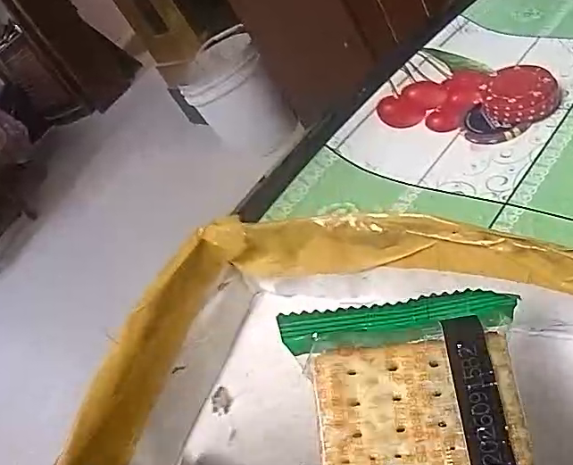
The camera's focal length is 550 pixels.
From the viewpoint of this photo, the spot at x=139, y=279 is 6 feet away.
The distance of the spot at x=91, y=93 from the spot at x=394, y=107 is about 12 feet.
The distance separating the spot at x=139, y=279 and the spot at x=318, y=278 is roughly 6 feet.
The z-distance from the camera to the spot at x=6, y=283 is 8 feet.
